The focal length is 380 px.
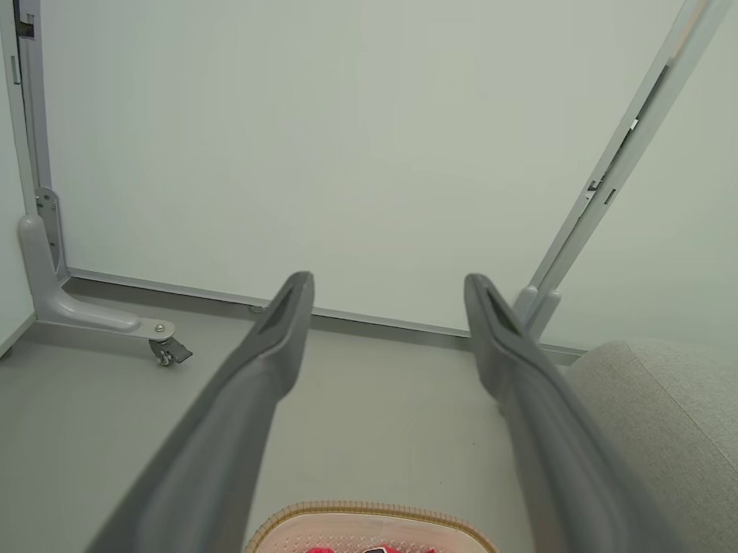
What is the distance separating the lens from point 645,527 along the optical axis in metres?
0.049

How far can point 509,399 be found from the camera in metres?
0.076

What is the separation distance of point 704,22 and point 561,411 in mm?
877

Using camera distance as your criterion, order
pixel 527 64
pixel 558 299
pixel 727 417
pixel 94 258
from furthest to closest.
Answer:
pixel 558 299, pixel 94 258, pixel 527 64, pixel 727 417

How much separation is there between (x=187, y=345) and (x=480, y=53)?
74.2 centimetres

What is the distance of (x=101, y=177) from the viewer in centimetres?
62.4

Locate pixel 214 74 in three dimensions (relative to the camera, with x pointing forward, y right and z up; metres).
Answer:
(0.558, -0.233, 0.306)

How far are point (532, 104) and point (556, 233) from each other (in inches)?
11.10

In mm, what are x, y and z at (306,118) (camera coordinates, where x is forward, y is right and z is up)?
(609, -101, 258)

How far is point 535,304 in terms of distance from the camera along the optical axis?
883 millimetres

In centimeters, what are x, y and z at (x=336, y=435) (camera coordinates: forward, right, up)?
(67.2, -5.6, -28.1)

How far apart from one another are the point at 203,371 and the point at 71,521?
0.917ft

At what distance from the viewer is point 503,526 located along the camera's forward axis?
0.613 meters

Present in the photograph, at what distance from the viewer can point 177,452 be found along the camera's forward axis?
0.059 metres

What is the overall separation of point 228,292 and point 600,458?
0.788m

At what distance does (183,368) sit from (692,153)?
107.6 cm

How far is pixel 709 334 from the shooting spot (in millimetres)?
1019

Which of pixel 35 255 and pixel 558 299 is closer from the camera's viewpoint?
pixel 35 255

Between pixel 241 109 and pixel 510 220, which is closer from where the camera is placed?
pixel 241 109

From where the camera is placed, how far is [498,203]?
0.731 meters

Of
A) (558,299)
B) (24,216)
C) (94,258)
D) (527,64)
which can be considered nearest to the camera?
(24,216)

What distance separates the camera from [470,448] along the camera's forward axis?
723 mm

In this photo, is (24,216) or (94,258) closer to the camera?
(24,216)
